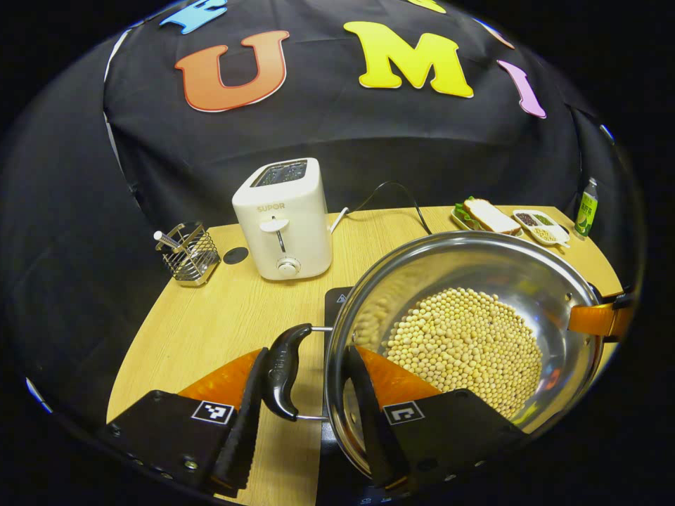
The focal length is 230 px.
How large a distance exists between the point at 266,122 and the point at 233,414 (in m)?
0.560

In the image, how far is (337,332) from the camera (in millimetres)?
132

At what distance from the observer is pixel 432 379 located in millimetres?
145

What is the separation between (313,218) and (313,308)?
133 mm

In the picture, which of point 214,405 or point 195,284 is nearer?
point 214,405

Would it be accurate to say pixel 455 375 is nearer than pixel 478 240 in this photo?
Yes

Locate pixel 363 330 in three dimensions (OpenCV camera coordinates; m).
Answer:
(0.021, 0.067, 0.162)

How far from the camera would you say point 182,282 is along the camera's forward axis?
0.327 metres

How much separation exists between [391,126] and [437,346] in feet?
1.708

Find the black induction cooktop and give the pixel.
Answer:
(335, 302)

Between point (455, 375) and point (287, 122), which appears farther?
point (287, 122)

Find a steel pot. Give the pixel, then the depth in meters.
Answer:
[501,260], 0.191 meters

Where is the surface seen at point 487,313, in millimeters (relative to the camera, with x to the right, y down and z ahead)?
(158, 70, 188)

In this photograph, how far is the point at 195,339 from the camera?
0.810 ft

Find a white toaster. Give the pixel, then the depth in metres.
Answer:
(286, 218), 0.264 metres

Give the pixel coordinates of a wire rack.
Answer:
(190,253)

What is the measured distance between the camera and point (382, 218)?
474mm

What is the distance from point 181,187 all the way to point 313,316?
1.746 ft

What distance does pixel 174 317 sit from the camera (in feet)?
0.915

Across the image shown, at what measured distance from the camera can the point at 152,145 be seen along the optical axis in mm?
377

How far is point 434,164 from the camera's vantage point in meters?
0.509
